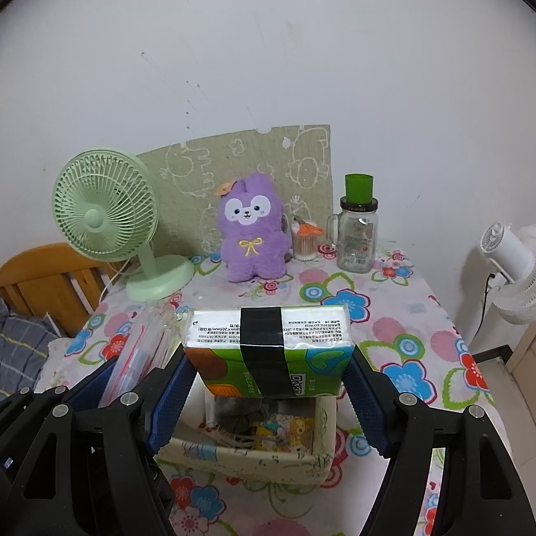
If a robot planned a grasp for the green lid assuming it was the size of the purple plush toy, would it overestimate or underestimate the object's width?
=> overestimate
If a radar at the camera scanned the scene, which of the purple plush toy or the green desk fan would give the shorter echo delay?
=> the green desk fan
If a robot asked for the rightmost of the green desk fan and the purple plush toy picked the green desk fan, did it make a mistake?
=> yes
For someone facing the lens head-on, which arm, left or right, could reach the green desk fan without crossing their body?
=> right
Which one would be too big for the other's tight-fitting case, the purple plush toy or the green lid?
=> the purple plush toy
To check whether a tray fits between them, you run a ruler from the green lid toward the purple plush toy. Which way in the picture does it point, right or left?
=> left
